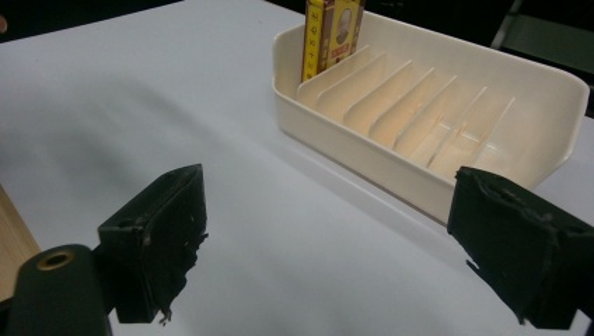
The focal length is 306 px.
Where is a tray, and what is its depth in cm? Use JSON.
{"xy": [364, 160], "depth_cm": 25.8}
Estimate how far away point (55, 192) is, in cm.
25.5
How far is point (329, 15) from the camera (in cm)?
26.3
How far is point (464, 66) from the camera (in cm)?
29.1
